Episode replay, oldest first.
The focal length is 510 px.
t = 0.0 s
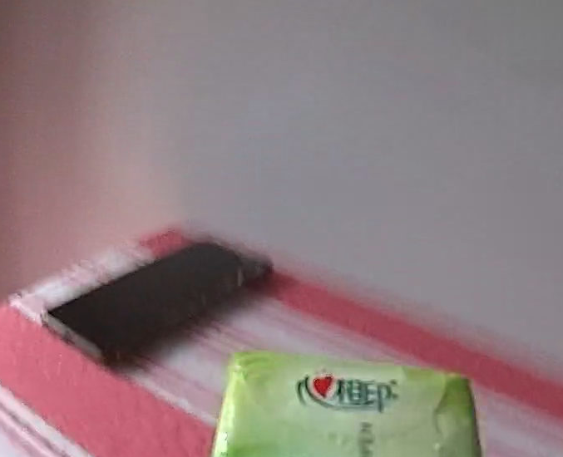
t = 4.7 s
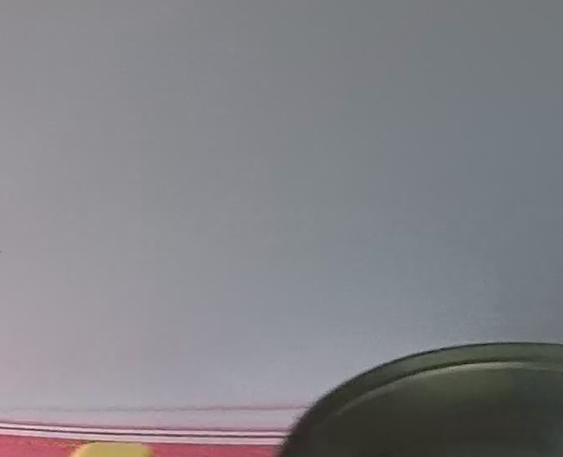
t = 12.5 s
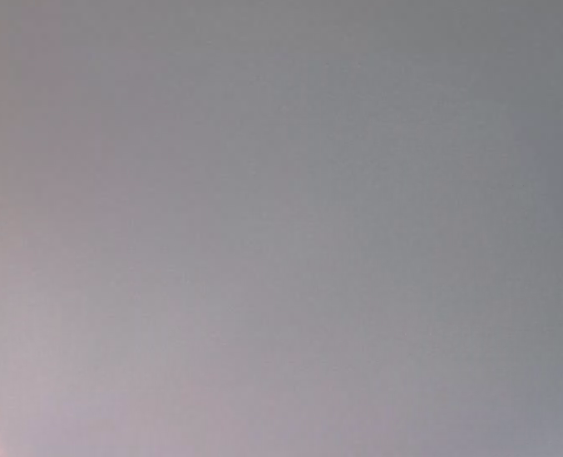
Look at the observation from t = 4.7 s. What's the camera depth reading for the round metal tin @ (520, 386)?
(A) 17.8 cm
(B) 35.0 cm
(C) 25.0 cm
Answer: C
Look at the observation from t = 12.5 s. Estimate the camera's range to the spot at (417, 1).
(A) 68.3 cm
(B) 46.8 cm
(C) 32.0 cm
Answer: C
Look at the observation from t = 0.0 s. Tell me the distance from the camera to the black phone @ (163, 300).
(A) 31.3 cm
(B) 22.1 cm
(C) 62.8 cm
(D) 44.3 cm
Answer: A
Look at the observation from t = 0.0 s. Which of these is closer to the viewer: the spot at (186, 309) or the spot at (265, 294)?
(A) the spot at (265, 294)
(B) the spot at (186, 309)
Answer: B
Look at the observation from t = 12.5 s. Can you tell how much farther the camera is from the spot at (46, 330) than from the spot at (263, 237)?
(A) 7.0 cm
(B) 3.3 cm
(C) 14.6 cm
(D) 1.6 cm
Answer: A
